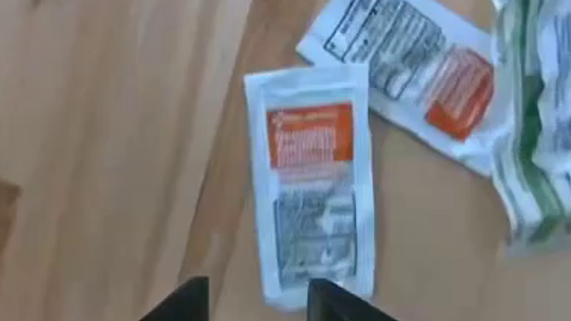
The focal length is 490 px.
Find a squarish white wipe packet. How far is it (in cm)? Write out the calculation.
Position in the image: (306, 100)
Edges: (254, 192), (372, 183)
Size in pixels = √((372 − 254)² + (192 − 183)²) = 118 px
True size ≈ 3.2 cm
Distance from the camera = focal length × true size / size in pixels = 490 × 3.2 / 118 = 13.3 cm
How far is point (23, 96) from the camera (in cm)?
11.8
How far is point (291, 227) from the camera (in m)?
0.131
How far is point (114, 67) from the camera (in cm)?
12.0
